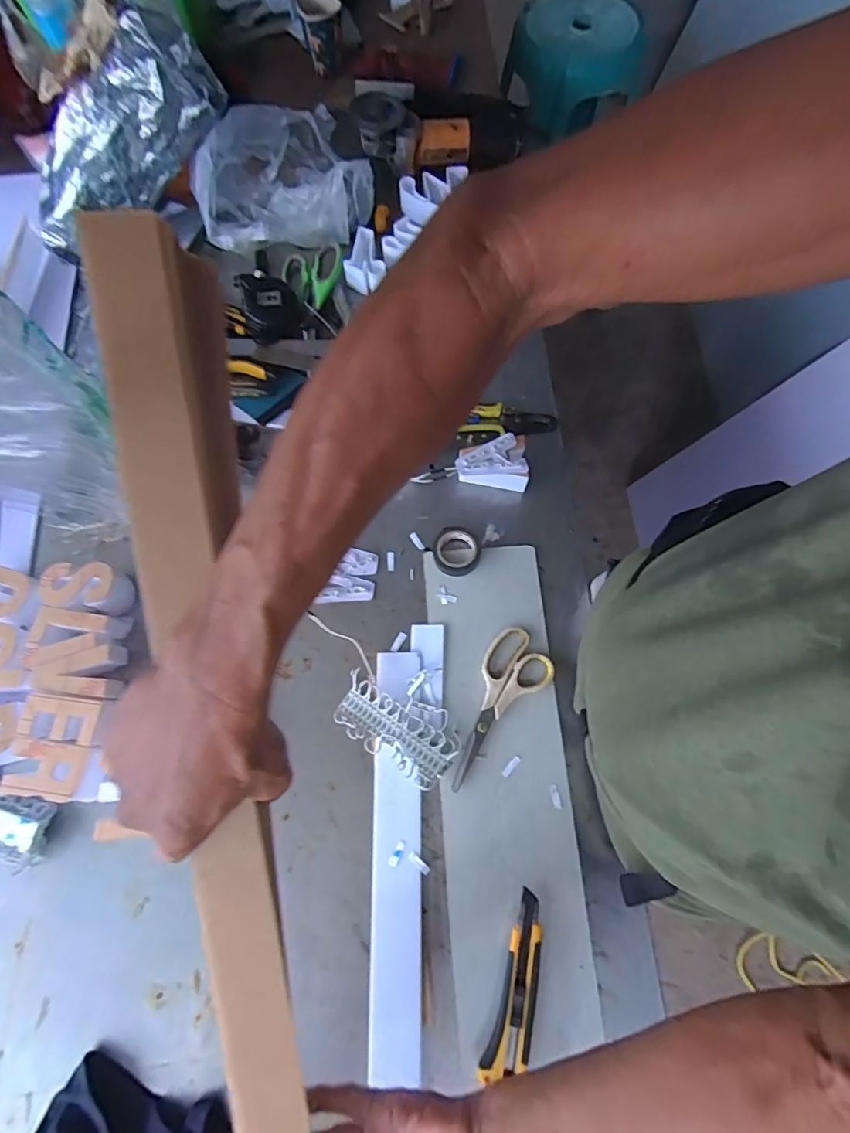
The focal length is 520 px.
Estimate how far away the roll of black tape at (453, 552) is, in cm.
64.2
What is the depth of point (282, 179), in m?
0.71
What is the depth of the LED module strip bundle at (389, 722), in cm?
56.9
